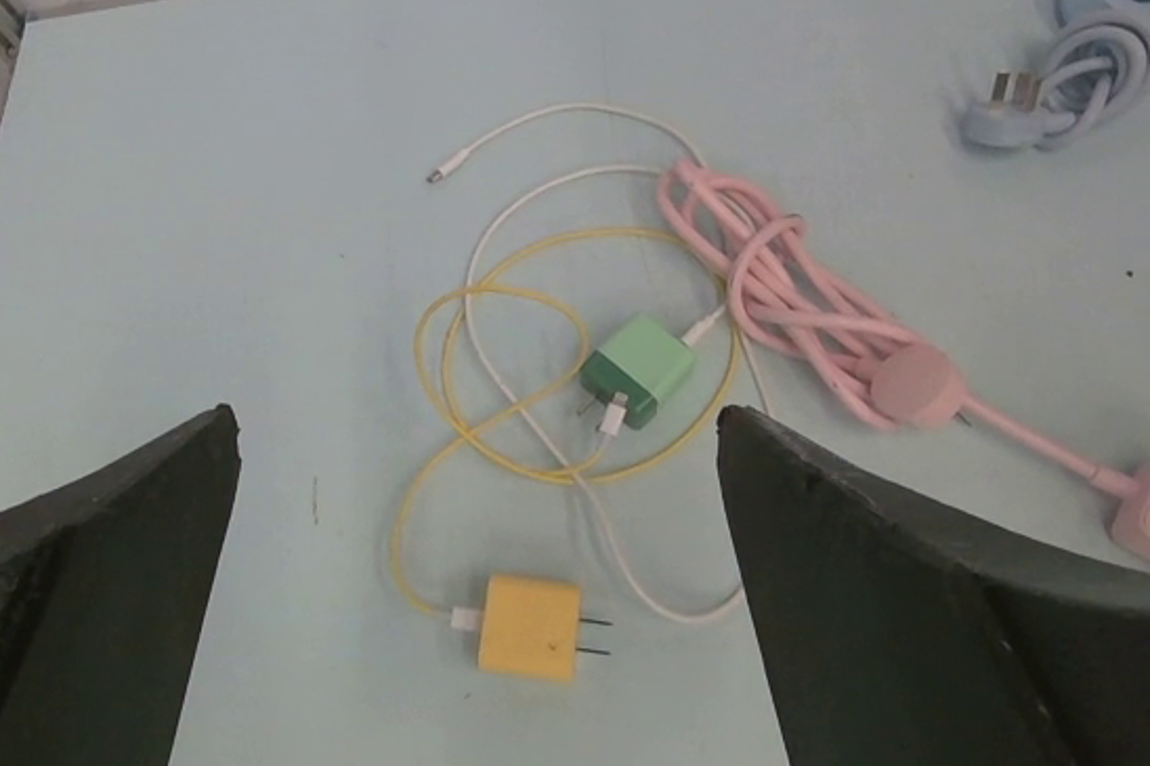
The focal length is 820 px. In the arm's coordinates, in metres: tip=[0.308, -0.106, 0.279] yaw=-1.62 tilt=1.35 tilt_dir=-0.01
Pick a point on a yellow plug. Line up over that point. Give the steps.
Yellow plug: at (531, 615)
Spot straight below the gripper: (560, 610)
Offset right in the picture: about -0.013 m
Offset up in the picture: about -0.002 m
Picture right, in the arm's axes = (cos(yaw), sin(yaw)) = (cos(-1.62), sin(-1.62)) = (-0.049, -0.999)
Picture up, in the arm's axes = (-sin(yaw), cos(yaw)) = (0.999, -0.049)
Move = offset right * picture right + offset up * picture up = -0.013 * (-0.049, -0.999) + (-0.002) * (0.999, -0.049) = (-0.001, 0.013) m
New position = tip + move = (0.308, -0.106) + (-0.001, 0.013) = (0.307, -0.093) m
Length of the move = sqrt((-0.001)^2 + 0.013^2) = 0.013 m
Lined up before moving (within 0.02 m)? 0.013 < 0.02, so yes
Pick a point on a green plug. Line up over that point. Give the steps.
Green plug: at (643, 364)
Spot straight below the gripper: (560, 610)
Offset right in the picture: about 0.045 m
Offset up in the picture: about 0.114 m
Picture right, in the arm's axes = (cos(yaw), sin(yaw)) = (cos(-1.62), sin(-1.62)) = (-0.049, -0.999)
Picture up, in the arm's axes = (-sin(yaw), cos(yaw)) = (0.999, -0.049)
Move = offset right * picture right + offset up * picture up = 0.045 * (-0.049, -0.999) + 0.114 * (0.999, -0.049) = (0.112, -0.051) m
New position = tip + move = (0.308, -0.106) + (0.112, -0.051) = (0.420, -0.157) m
Length of the move = sqrt(0.112^2 + (-0.051)^2) = 0.123 m
Lined up before moving (within 0.02 m)? 0.123 >= 0.02, so no
